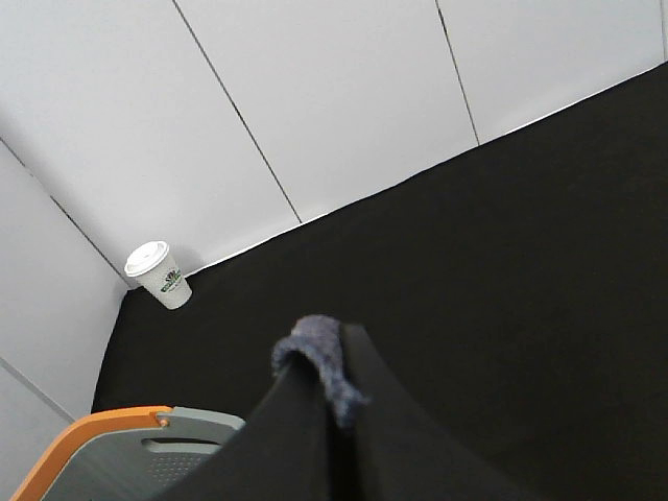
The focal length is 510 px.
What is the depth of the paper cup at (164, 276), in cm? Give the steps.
Actual span ≈ 13.8 cm
Endpoints: (137, 249), (187, 299)
Span in pixels = √((187 - 137)² + (299 - 249)²) = 71 px
Depth = focal length · actual span / span in pixels = 510 · 13.8 / 71 = 99.1 cm
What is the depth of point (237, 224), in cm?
109.2
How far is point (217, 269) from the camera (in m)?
1.077
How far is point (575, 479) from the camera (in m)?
0.495
